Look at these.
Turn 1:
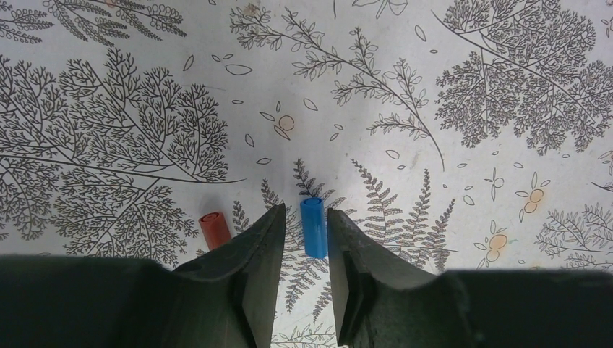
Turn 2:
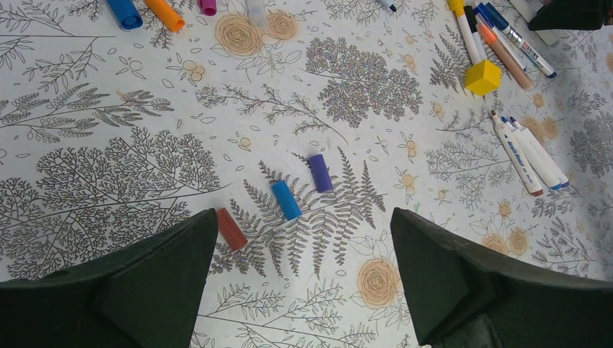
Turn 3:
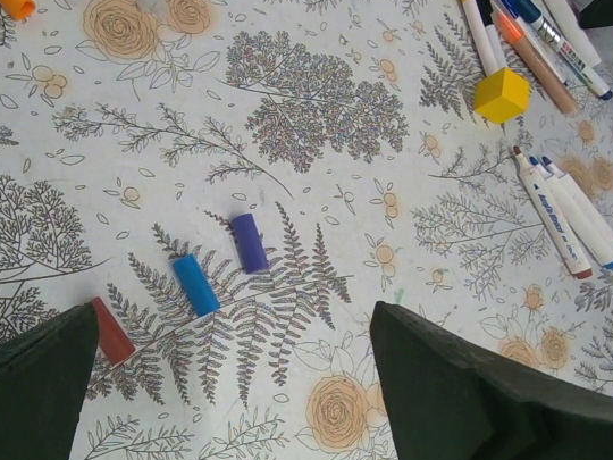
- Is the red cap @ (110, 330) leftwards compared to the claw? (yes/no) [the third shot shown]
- yes
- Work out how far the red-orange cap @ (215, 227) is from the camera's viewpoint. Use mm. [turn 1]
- It's about 151 mm away.
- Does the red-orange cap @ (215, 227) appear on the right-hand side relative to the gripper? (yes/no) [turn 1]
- no
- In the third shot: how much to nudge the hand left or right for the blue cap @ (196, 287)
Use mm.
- That's 20 mm to the left.
